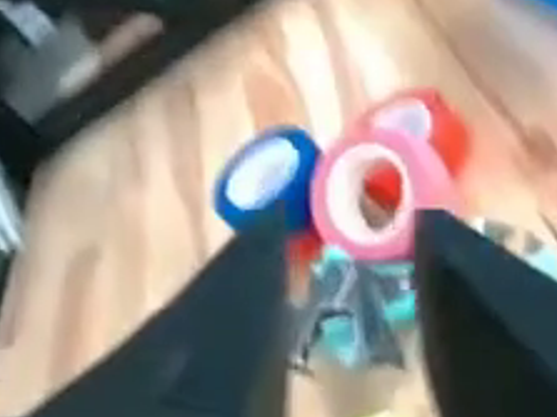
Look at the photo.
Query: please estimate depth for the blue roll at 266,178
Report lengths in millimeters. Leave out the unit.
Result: 413
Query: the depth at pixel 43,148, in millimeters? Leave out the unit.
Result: 765
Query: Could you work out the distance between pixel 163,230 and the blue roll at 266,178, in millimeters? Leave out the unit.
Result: 151
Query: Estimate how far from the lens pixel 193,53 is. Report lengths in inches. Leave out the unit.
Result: 28.2
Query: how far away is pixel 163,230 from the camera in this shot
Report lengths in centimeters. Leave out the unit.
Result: 54.4
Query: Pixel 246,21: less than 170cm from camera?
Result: yep
